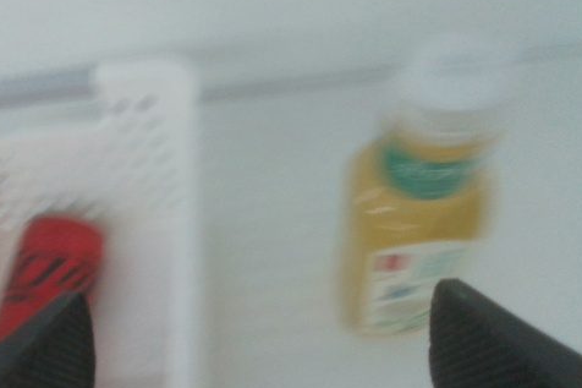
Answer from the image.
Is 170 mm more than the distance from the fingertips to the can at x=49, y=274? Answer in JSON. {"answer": false}
